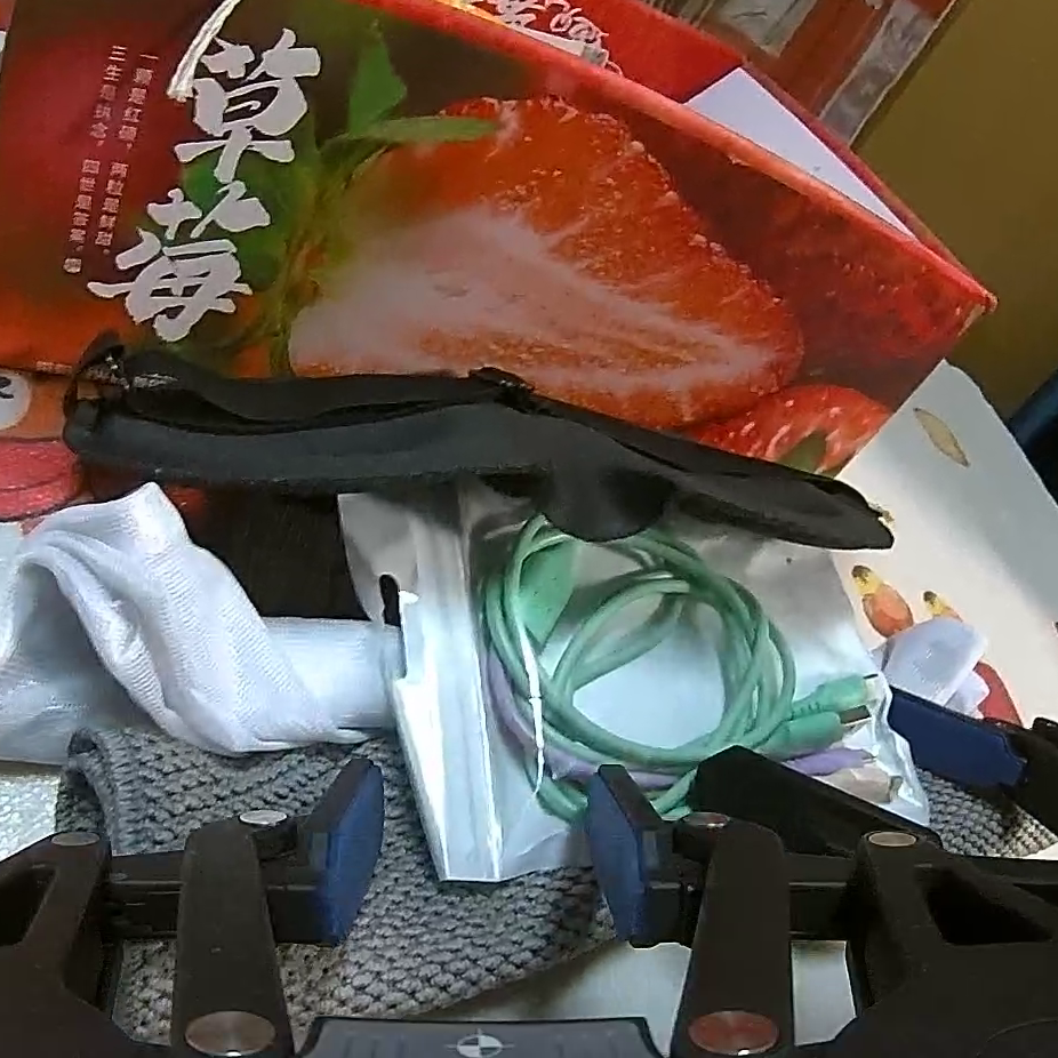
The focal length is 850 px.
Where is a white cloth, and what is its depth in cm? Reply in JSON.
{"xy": [112, 619], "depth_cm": 13.9}
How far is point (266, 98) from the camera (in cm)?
16.6
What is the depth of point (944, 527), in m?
0.420
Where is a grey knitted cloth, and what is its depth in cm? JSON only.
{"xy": [430, 945], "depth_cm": 14.4}
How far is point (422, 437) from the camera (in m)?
0.196
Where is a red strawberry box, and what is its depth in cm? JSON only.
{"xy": [385, 176], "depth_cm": 18.8}
